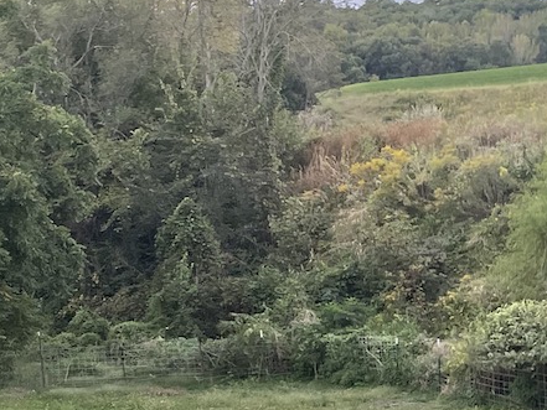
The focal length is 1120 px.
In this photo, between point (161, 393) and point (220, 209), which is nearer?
point (161, 393)

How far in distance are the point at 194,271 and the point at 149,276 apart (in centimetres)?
259

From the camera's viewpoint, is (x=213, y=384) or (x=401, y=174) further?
(x=401, y=174)

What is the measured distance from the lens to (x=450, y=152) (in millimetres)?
38102

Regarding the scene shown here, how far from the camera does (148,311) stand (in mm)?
35774

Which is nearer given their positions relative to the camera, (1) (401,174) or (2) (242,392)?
(2) (242,392)

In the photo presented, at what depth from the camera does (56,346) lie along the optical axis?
29.5 metres

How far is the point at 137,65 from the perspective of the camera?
137 feet

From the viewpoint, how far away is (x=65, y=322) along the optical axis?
118 feet

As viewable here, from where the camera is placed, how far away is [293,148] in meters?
43.5

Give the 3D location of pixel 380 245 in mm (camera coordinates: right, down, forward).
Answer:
(3112, 1239, 34542)

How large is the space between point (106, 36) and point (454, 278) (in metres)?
16.8

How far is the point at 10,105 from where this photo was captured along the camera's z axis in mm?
27384

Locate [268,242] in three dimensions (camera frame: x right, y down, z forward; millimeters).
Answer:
(-253, 1287, 38990)

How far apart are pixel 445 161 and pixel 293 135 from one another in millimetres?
7782

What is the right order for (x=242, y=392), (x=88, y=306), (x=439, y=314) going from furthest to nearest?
(x=88, y=306) → (x=439, y=314) → (x=242, y=392)

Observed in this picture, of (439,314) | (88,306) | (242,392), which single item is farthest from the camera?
(88,306)

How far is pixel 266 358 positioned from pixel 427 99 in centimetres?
2558

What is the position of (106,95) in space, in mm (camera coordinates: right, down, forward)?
(-6372, -4133, 41984)

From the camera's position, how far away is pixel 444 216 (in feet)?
117

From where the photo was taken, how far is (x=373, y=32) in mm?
69899

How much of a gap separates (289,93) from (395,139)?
7758 mm

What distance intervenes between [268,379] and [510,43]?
45449 mm
